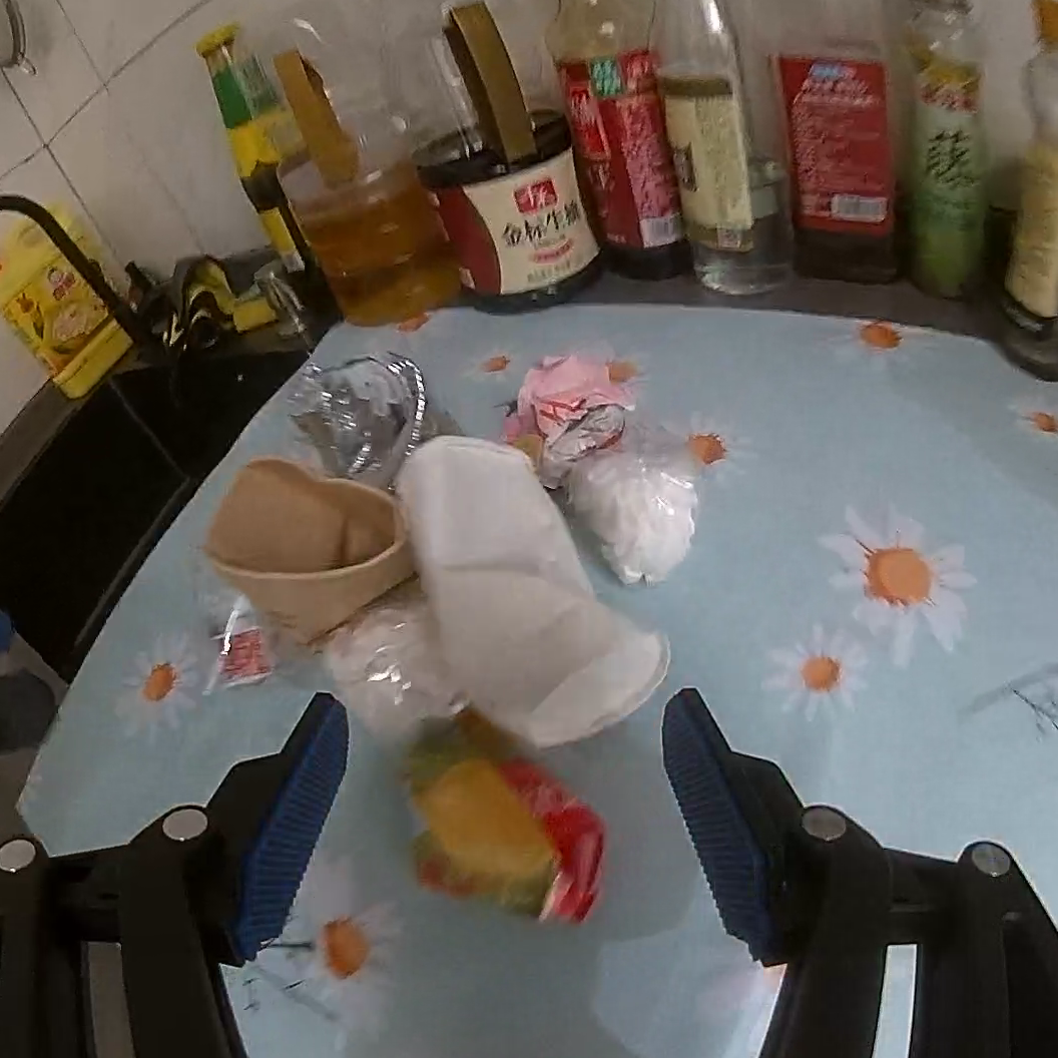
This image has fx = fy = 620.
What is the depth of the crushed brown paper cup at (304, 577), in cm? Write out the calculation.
Physical size ~ 5.9 cm
Edges: (287, 637), (335, 478)
Size in the image = sqrt((335 - 287)**2 + (637 - 478)**2) = 166 px
Depth = focal length * physical size / size in the image = 620 * 5.9 / 166 = 22.0 cm
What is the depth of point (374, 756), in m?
0.222
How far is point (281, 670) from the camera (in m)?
0.262
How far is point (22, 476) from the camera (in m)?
0.562
